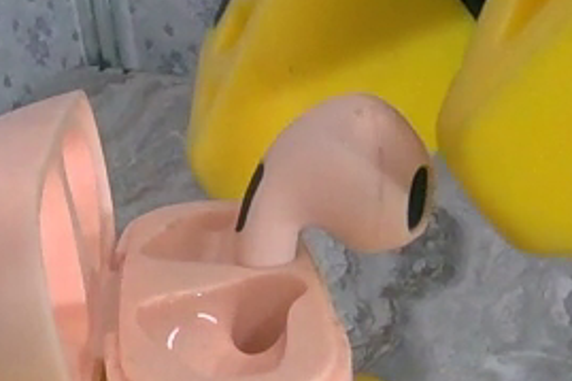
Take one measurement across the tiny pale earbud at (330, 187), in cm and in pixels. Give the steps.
Actual span ≈ 1.3 cm
Endpoints: (319, 105), (338, 238)
Span in pixels = √((338 - 319)² + (238 - 105)²) = 134 px
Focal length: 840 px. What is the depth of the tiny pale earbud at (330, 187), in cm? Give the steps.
Distance from the camera = focal length · actual span / span in pixels = 840 · 1.3 / 134 = 8.1 cm
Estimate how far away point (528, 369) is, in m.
0.426
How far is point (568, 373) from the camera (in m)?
0.420
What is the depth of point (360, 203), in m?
0.077
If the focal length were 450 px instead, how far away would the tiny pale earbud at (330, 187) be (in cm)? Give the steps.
Distance from the camera = focal length · actual span / span in pixels = 450 · 1.3 / 134 = 4.4 cm
